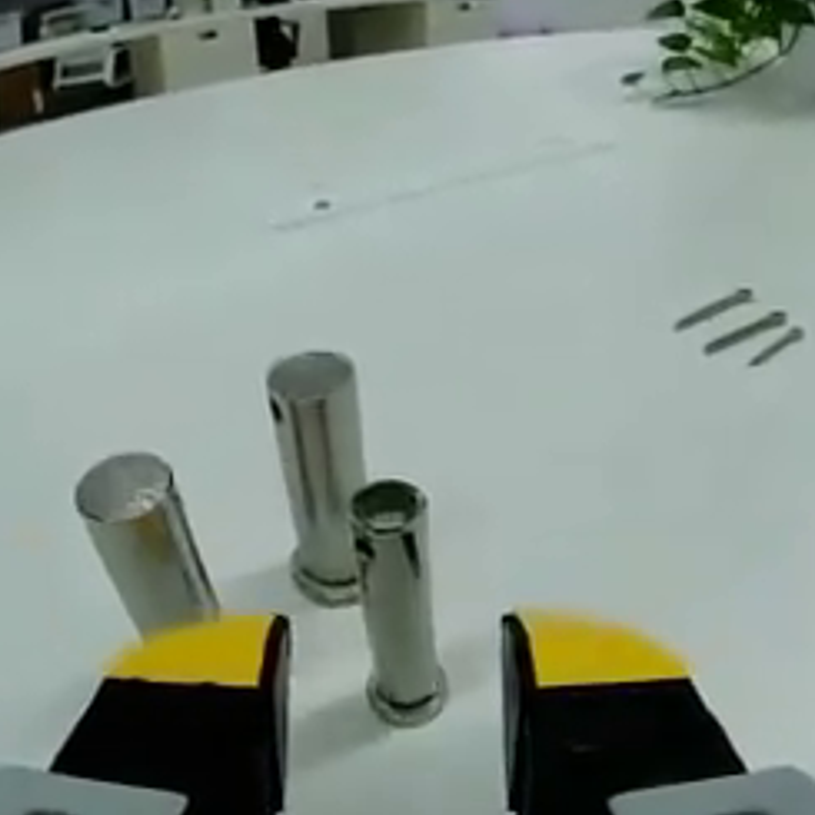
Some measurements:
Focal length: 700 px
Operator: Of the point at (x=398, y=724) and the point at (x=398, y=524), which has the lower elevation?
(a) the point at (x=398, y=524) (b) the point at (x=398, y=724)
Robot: b
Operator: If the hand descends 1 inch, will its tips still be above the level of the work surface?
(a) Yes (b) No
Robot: a
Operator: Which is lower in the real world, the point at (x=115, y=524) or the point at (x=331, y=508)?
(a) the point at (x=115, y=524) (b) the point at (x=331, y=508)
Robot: b
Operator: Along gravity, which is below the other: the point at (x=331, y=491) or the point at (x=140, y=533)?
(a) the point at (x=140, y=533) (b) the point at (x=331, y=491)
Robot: b
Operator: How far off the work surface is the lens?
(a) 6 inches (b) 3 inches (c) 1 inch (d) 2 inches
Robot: a
